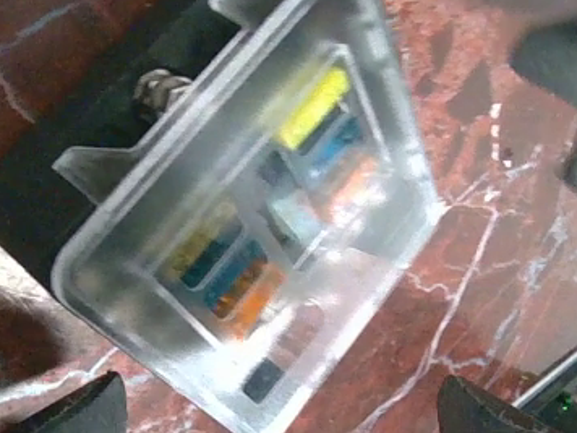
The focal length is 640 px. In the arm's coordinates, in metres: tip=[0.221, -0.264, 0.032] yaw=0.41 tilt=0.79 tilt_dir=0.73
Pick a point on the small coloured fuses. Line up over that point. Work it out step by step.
Small coloured fuses: pixel (312, 90)
Spot straight below the gripper: (257, 382)
Error right in the picture ≈ 0.019 m
Error up in the picture ≈ 0.064 m
Picture right, in the arm's axes = (cos(yaw), sin(yaw)) = (cos(0.41), sin(0.41)) = (0.917, 0.399)
Picture up, in the arm's axes = (-sin(yaw), cos(yaw)) = (-0.399, 0.917)
Move = error right × picture right + error up × picture up = 0.019 × (0.917, 0.399) + 0.064 × (-0.399, 0.917) = (-0.008, 0.066) m
Goal = tip + move = (0.221, -0.264) + (-0.008, 0.066) = (0.213, -0.198) m
Distance to move = √((-0.008)² + 0.066²) = 0.066 m
Lined up before moving (within 0.02 m)? 0.066 ≥ 0.02, so no
